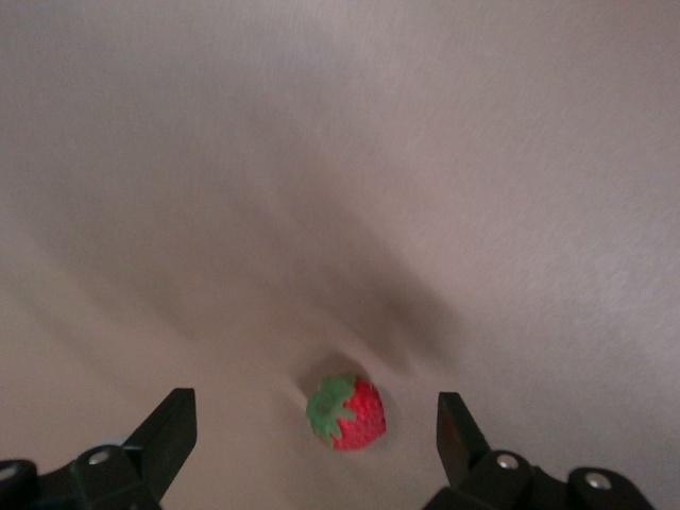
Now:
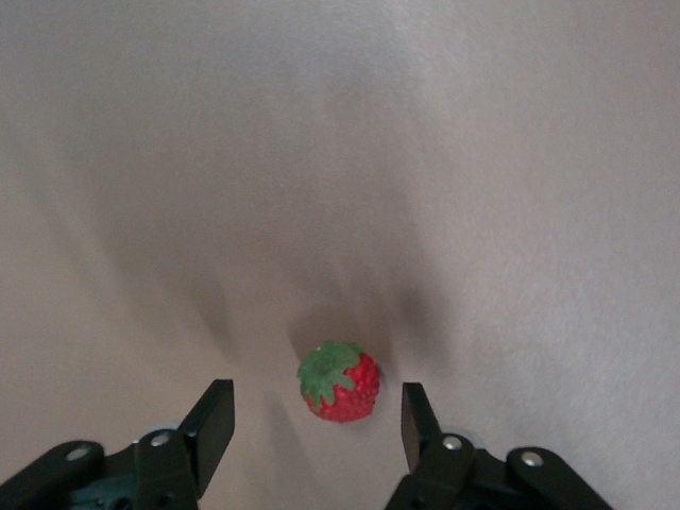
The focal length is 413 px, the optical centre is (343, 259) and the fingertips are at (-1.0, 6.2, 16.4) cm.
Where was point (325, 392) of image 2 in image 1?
[331, 429]
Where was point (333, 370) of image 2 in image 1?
[333, 406]
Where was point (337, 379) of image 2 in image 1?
[339, 414]
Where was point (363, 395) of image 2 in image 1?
[368, 420]
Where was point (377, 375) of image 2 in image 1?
[377, 397]
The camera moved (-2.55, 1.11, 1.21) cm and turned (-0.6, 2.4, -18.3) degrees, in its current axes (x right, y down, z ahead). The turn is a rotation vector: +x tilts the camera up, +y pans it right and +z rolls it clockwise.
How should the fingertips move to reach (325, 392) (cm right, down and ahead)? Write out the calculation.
In image 1: (331, 429)
Lens distortion: small
Without the rotation = (331, 429) rotated by (0.6, -2.4, 18.3) degrees = (262, 410)
Disparity in x = 262 - 325 = -63 px
Pixels from centre = 262 - 343 = -81 px
Depth = (focal length * move right - pixels from centre * move ahead) / disparity = (413 * (-2.55) - (-81) * 1.21) / (-63) = (-1053.15 - (-98.01)) / (-63) = -955.14 / (-63) = 15.2 cm
Right of the camera = (x - centre x) * depth / focal length = (325 - 343) * 15.2 / 413 = -0.7 cm
Down from the camera = (y - centre y) * depth / focal length = (392 - 259) * 15.2 / 413 = 4.9 cm
From the fingertips = (right, down, depth) - fingertips = (-0.7, 4.9, 15.2) - (-1.0, 6.2, 16.4) = (0.3, -1.3, -1.2) cm
Between the fingers? maybe
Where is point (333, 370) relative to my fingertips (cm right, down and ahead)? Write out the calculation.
In image 1: (333, 406)
Lens distortion: small
Without the rotation = (333, 406) rotated by (0.6, -2.4, 18.3) degrees = (271, 389)
Disparity in x = 271 - 333 = -62 px
Pixels from centre = 271 - 343 = -72 px
Depth = (focal length * move right - pixels from centre * move ahead) / disparity = (413 * (-2.55) - (-72) * 1.21) / (-62) = (-1053.15 - (-87.12)) / (-62) = -966.03 / (-62) = 15.6 cm
Right of the camera = (x - centre x) * depth / focal length = (333 - 343) * 15.6 / 413 = -0.4 cm
Down from the camera = (y - centre y) * depth / focal length = (370 - 259) * 15.6 / 413 = 4.2 cm
From the fingertips = (right, down, depth) - fingertips = (-0.4, 4.2, 15.6) - (-1.0, 6.2, 16.4) = (0.6, -2.0, -0.8) cm
Between the fingers? no
